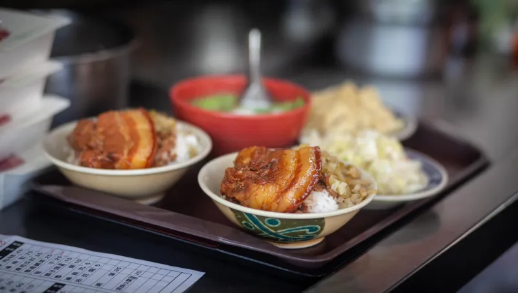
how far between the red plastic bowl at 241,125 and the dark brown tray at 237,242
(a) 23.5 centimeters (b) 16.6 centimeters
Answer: (b) 16.6 centimeters
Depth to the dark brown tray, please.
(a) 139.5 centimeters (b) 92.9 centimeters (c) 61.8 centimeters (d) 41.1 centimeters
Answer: (c) 61.8 centimeters
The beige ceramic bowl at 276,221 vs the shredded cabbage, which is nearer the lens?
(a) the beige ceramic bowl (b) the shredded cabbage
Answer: (a) the beige ceramic bowl
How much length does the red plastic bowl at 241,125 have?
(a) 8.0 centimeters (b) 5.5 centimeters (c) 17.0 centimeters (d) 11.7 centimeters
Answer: (d) 11.7 centimeters
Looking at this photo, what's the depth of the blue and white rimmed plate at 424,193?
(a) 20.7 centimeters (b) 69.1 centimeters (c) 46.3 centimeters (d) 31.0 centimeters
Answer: (b) 69.1 centimeters
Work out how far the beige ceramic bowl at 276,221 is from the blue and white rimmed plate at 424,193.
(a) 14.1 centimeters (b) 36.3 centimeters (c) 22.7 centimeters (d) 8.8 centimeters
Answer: (a) 14.1 centimeters
